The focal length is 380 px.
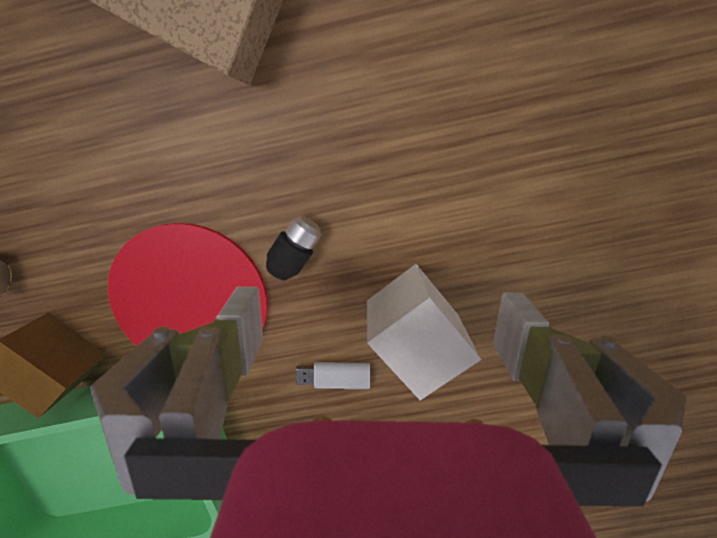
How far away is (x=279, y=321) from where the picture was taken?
0.24m

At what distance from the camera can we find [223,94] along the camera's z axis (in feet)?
0.65

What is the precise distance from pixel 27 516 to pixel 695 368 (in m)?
0.48

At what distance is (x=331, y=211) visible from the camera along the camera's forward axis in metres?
0.22

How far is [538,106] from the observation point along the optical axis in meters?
0.20

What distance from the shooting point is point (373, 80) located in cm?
19.5

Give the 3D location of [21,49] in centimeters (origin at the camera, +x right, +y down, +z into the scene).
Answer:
(-17.6, -11.4, 19.4)

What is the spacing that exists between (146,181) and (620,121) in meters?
0.27

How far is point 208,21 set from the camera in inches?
6.21

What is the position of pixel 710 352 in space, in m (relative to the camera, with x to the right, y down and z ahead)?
(0.229, 0.054, 0.243)

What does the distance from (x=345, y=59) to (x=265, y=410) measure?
0.23m

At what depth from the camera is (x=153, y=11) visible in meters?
0.16

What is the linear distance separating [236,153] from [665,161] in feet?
0.78

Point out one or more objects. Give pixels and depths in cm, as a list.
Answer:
- block (418,334): 18.5 cm
- plug (292,248): 20.3 cm
- coaster (178,279): 23.0 cm
- tray (58,490): 28.9 cm

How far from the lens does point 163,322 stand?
240 mm
